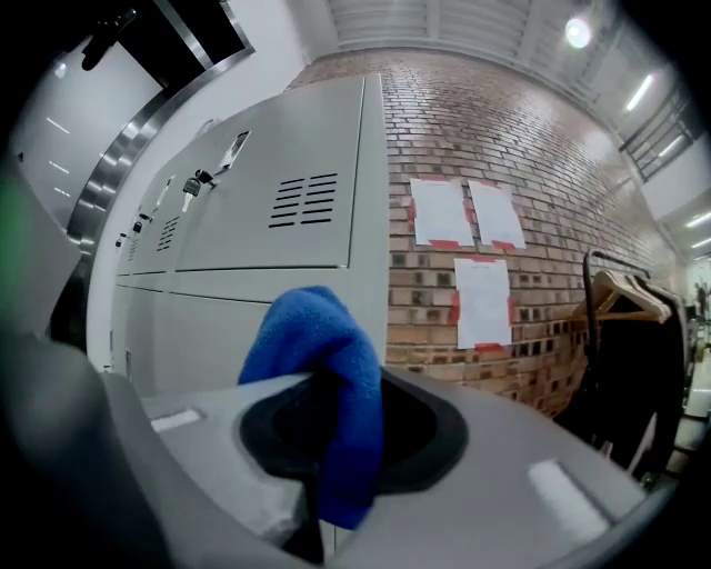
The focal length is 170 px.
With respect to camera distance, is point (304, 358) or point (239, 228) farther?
point (239, 228)

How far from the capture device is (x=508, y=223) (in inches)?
20.44

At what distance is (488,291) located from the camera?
1.600 feet

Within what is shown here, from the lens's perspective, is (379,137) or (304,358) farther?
(379,137)

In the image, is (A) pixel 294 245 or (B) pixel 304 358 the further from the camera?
(A) pixel 294 245

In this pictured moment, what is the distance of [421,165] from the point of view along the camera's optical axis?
626 millimetres

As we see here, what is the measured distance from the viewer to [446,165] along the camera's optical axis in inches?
24.01

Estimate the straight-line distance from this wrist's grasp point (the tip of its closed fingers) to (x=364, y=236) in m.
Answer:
0.096

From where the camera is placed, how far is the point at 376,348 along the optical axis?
4.52 inches

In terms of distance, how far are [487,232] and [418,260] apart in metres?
0.306

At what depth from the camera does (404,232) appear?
22.56 inches

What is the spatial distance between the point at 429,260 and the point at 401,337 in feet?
0.890

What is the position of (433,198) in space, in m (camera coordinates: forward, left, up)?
(0.584, -0.303, 0.332)

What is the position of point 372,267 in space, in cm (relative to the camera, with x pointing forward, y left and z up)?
(12.7, -1.2, 1.2)

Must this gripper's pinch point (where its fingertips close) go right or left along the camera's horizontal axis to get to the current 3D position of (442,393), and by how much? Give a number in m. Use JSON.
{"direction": "right", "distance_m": 0.045}

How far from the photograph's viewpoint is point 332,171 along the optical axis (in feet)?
0.504

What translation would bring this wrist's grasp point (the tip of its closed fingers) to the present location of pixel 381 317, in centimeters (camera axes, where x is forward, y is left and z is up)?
(1.2, -2.5, 2.8)

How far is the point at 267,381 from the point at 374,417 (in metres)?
0.059

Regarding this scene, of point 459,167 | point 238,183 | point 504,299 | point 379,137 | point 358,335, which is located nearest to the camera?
point 358,335

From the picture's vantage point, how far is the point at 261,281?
14.0 cm

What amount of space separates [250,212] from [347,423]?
21.0cm

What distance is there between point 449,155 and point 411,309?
0.746 metres

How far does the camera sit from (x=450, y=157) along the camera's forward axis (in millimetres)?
616

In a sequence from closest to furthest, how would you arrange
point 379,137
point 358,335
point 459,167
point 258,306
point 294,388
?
1. point 294,388
2. point 358,335
3. point 258,306
4. point 379,137
5. point 459,167

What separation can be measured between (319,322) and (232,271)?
0.413 feet

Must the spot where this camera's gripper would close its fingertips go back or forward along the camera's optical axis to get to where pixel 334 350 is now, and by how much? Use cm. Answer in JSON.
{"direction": "back", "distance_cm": 2.2}

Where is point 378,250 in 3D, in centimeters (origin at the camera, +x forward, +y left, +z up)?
(12.9, -1.7, 2.5)
